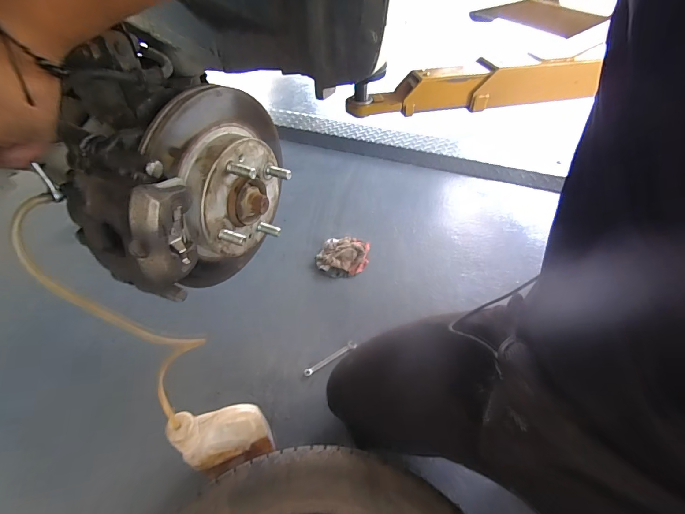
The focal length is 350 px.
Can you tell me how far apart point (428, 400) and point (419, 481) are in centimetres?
13.5

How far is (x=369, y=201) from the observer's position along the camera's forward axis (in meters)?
1.26

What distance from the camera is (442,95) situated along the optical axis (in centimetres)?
81.8

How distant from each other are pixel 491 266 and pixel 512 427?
70.5cm

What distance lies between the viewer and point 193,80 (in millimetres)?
677

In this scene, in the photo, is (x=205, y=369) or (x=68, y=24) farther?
(x=205, y=369)

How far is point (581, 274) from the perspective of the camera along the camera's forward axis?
37.2 cm

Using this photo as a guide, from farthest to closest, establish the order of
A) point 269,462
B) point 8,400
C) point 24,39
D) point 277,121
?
point 277,121 → point 8,400 → point 269,462 → point 24,39

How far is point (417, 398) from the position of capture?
0.50m

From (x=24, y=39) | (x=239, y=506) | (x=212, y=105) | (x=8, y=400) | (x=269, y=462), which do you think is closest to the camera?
(x=24, y=39)

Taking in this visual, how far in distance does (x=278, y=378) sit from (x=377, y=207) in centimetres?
68.8

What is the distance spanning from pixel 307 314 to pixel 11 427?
62.8 cm

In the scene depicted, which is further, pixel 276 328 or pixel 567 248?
pixel 276 328

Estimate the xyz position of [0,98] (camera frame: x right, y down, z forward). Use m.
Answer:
(-0.232, -0.108, 0.237)

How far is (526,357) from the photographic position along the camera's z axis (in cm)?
37.3

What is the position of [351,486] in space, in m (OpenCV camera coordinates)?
(0.012, 0.324, 0.492)

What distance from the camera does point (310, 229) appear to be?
1159 mm

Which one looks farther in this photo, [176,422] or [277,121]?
[277,121]

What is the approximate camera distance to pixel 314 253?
106.8 cm

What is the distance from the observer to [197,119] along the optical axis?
337 millimetres

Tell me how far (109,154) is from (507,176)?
131.0 cm

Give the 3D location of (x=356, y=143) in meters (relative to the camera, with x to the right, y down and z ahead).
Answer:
(0.060, -0.486, 1.493)

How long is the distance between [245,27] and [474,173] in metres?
0.97
